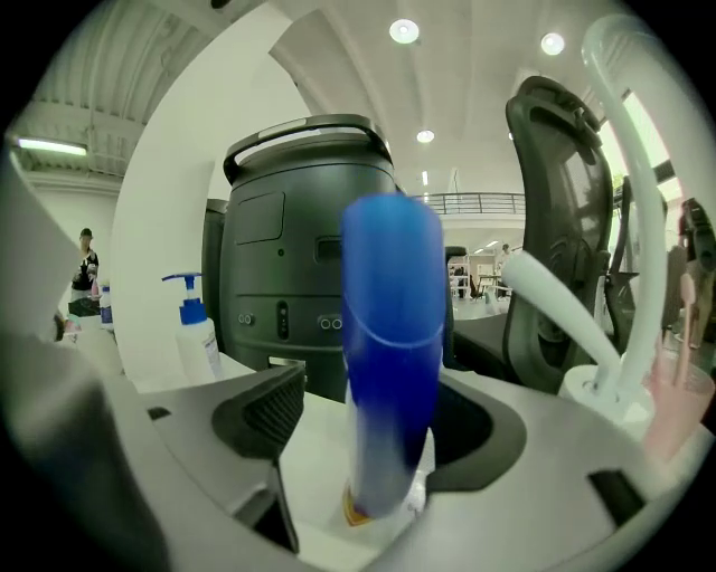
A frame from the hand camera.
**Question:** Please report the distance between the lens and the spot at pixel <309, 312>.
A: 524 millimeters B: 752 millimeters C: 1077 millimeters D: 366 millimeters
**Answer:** D: 366 millimeters

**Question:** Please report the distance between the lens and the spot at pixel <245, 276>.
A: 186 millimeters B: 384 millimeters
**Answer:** B: 384 millimeters

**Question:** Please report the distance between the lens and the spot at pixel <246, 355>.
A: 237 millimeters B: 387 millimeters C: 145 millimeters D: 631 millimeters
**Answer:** B: 387 millimeters

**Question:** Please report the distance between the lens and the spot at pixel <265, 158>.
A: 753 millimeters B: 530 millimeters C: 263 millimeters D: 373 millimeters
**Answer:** D: 373 millimeters

